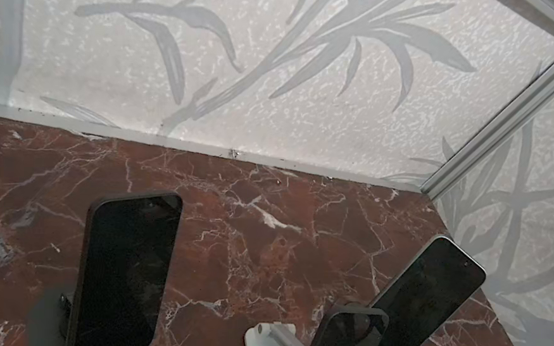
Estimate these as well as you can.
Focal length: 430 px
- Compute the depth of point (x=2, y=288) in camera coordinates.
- 370 mm
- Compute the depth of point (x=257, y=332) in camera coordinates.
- 468 mm
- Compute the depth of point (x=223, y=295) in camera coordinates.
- 489 mm
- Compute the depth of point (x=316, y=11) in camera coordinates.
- 553 mm
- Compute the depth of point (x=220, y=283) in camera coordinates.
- 496 mm
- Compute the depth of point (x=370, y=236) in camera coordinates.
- 708 mm
